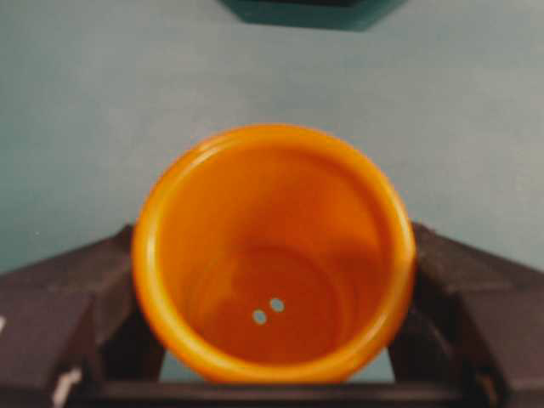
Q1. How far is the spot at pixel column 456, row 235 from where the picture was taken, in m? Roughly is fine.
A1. 0.28 metres

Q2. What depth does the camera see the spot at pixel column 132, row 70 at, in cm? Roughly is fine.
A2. 32 centimetres

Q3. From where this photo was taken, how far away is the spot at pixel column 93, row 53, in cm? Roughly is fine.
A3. 33 centimetres

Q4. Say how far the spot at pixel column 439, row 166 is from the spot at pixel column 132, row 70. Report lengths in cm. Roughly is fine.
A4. 19 centimetres

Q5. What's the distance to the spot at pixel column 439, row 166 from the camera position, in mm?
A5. 300 millimetres

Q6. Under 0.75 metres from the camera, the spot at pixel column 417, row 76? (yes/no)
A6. yes

